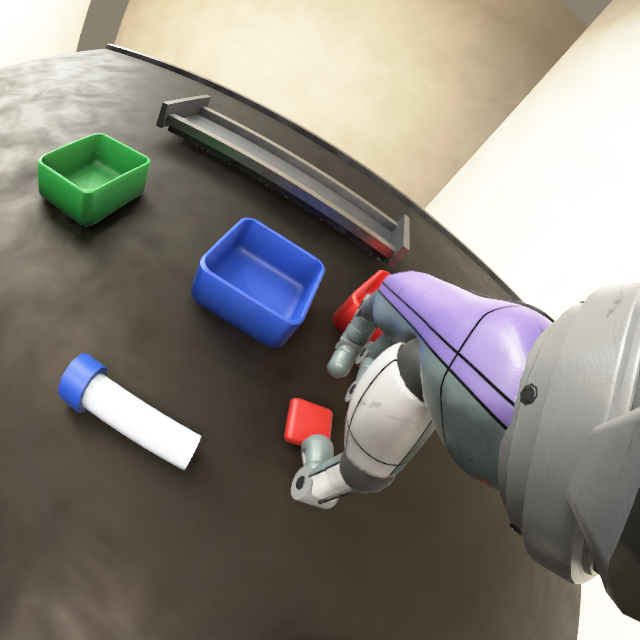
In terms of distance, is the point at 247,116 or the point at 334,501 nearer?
the point at 334,501

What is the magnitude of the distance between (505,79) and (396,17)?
45.38 inches

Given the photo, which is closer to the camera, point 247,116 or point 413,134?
point 247,116

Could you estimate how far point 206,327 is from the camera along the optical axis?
192 millimetres

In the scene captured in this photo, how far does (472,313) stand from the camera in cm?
7.2

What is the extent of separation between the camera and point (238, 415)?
170 mm

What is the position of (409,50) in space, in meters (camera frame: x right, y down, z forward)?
(0.818, -2.464, 2.003)

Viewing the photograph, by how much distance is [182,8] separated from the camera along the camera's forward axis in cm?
192.3

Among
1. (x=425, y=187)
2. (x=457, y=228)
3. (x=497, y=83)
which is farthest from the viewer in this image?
(x=425, y=187)

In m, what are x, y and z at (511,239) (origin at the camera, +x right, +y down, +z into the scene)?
(0.777, -0.327, 1.068)

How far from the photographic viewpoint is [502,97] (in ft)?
6.680

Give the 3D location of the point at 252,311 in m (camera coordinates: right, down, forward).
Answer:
(-0.041, -0.005, 0.186)

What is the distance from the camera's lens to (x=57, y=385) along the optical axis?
4.72 inches

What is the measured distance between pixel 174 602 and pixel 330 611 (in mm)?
86

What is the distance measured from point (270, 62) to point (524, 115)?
240.7 cm

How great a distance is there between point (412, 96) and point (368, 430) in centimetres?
320.0

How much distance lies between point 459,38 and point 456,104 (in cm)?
69.0

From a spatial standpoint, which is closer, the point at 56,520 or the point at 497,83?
the point at 56,520

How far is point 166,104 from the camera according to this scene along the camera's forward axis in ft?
0.816

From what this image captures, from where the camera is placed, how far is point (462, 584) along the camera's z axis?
16.2 centimetres

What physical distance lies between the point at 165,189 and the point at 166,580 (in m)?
0.292

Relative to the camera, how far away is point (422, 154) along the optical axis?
105.42 inches

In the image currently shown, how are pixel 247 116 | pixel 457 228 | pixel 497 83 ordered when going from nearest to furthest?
1. pixel 247 116
2. pixel 457 228
3. pixel 497 83
